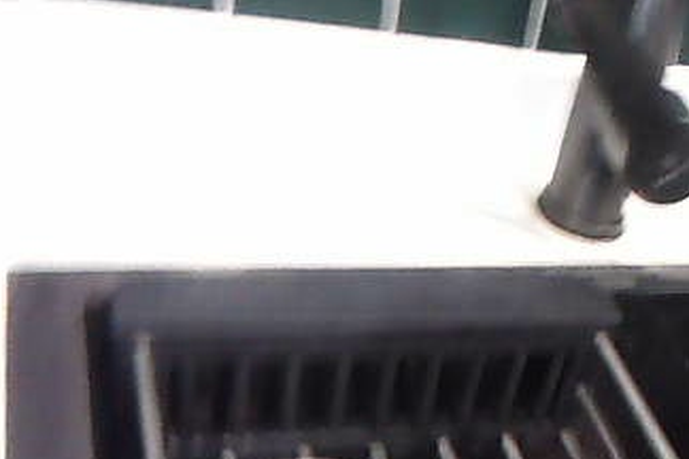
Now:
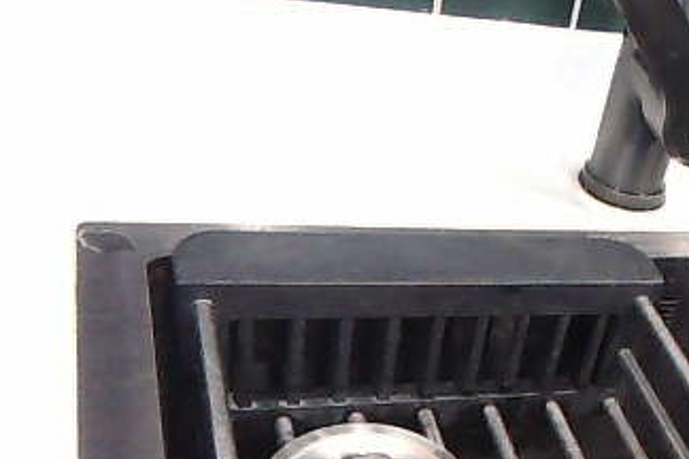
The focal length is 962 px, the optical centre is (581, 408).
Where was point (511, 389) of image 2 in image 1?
[465, 423]
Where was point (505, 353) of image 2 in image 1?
[459, 388]
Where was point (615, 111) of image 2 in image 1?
[575, 140]
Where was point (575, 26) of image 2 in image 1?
[534, 47]
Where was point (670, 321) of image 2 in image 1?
[629, 357]
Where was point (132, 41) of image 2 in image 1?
[72, 59]
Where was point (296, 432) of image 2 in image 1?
out of view
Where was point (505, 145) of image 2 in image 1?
[462, 167]
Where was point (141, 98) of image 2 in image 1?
[81, 117]
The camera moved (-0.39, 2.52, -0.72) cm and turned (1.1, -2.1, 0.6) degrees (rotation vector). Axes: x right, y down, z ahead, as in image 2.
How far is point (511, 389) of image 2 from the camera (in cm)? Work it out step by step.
In image 1: (465, 423)
Lens distortion: small
With the camera's turn undone = (465, 423) rotated by (-1.1, 2.1, -0.6) degrees = (501, 442)
Disparity in y = 442 − 389 = 53 px
Pixels from centre = 442 − 408 = 34 px
Depth = (focal length × move down − pixels from centre × move ahead) / disparity = (962 × 2.52 − 34 × (-0.72)) / 53 = (2424.24 − (-24.48)) / 53 = 2448.72 / 53 = 46.2 cm
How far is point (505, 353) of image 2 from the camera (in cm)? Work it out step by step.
In image 1: (459, 388)
Lens distortion: small
With the camera's turn undone = (459, 388) rotated by (-1.1, 2.1, -0.6) degrees = (495, 408)
Disparity in y = 408 − 353 = 55 px
Pixels from centre = 408 − 408 = 0 px
Depth = (focal length × move down − pixels from centre × move ahead) / disparity = (962 × 2.52 − 0 × (-0.72)) / 55 = (2424.24 − 0) / 55 = 2424.24 / 55 = 44.1 cm
